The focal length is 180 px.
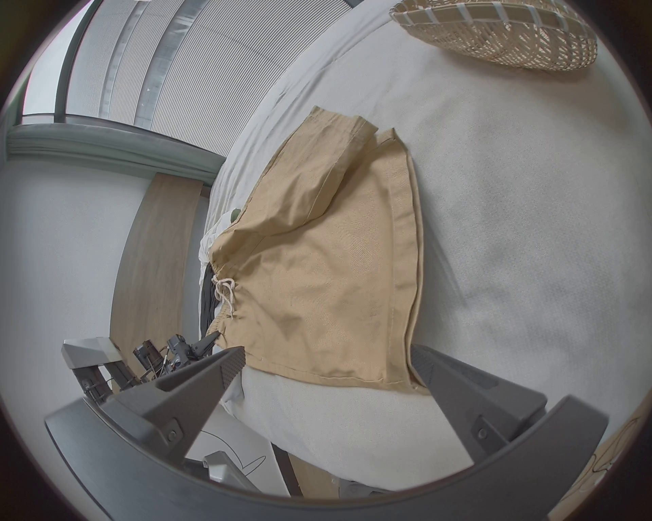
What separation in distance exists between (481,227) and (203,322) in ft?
2.307

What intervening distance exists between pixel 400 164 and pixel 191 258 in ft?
3.822

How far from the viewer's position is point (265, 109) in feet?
1.959

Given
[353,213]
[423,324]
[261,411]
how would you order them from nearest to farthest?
[423,324], [353,213], [261,411]

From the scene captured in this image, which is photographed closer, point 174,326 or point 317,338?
point 317,338

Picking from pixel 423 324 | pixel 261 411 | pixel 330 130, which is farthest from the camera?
pixel 261 411

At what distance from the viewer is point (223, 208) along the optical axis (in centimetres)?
65.7

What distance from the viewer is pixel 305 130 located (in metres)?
0.293

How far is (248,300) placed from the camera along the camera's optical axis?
343mm

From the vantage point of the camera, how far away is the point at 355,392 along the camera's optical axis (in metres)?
0.155

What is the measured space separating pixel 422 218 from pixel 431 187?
3.4cm

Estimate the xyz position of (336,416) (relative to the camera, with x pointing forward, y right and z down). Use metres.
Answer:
(0.162, 0.013, 0.181)

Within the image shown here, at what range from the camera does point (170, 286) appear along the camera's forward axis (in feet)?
2.488

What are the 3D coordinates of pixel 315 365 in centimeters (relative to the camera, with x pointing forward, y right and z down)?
(19.7, -1.2, 12.7)

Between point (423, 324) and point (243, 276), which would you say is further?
point (243, 276)

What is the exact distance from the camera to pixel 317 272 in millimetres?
220

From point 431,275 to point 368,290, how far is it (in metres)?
0.061

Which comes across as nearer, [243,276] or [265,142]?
[243,276]

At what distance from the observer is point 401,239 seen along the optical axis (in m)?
0.135

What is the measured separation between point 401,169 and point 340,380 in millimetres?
223

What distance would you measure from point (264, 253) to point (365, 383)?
0.249m

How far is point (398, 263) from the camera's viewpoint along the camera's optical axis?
0.437 feet

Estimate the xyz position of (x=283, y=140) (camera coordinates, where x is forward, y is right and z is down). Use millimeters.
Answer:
(358, -98, -284)
